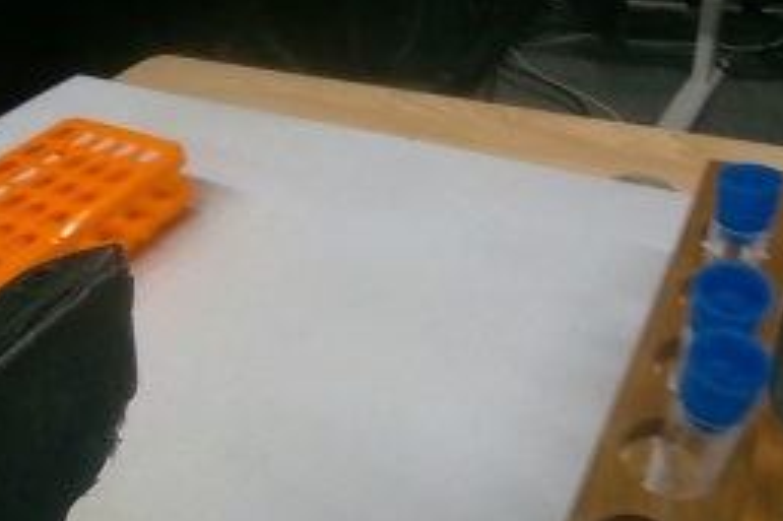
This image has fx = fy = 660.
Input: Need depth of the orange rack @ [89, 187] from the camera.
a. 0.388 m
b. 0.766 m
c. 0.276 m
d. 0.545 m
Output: a
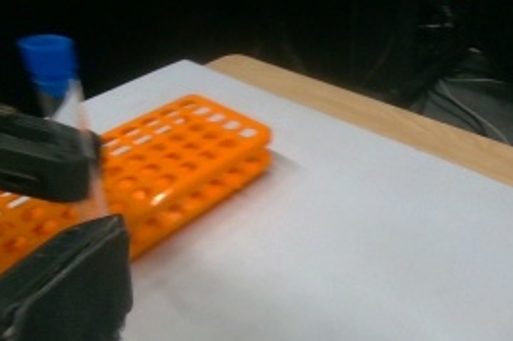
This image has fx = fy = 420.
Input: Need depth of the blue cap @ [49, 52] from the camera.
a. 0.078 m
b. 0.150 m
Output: b
